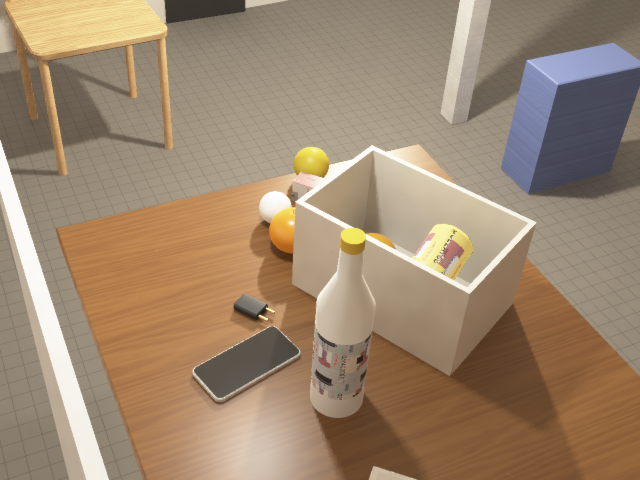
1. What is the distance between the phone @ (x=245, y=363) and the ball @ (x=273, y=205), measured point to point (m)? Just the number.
0.32
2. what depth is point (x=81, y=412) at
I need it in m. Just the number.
0.88
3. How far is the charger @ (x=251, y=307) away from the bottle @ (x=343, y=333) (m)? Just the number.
0.28
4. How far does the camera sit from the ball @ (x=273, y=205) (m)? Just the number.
1.43
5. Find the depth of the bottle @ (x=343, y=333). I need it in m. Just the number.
1.05
